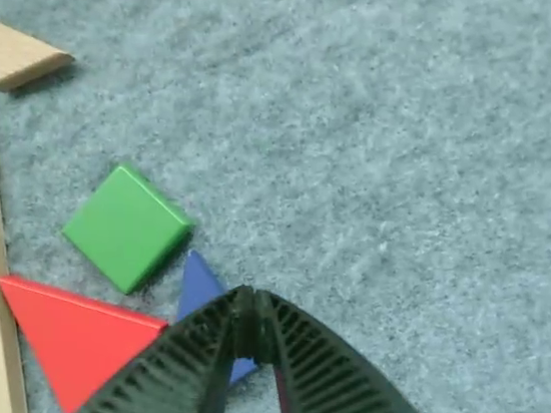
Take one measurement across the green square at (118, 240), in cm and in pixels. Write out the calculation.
True size ~ 3.5 cm
Opposite edges: (96, 266), (161, 193)
Size in the image = sqrt((161 - 96)**2 + (266 - 193)**2) = 98 px
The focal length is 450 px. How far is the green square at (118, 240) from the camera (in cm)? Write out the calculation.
Depth = focal length * true size / size in the image = 450 * 3.5 / 98 = 16.1 cm
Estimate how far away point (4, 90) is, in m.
0.181
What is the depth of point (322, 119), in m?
0.168
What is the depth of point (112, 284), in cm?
17.4
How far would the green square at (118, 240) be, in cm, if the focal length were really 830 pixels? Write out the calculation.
Depth = focal length * true size / size in the image = 830 * 3.5 / 98 = 29.6 cm
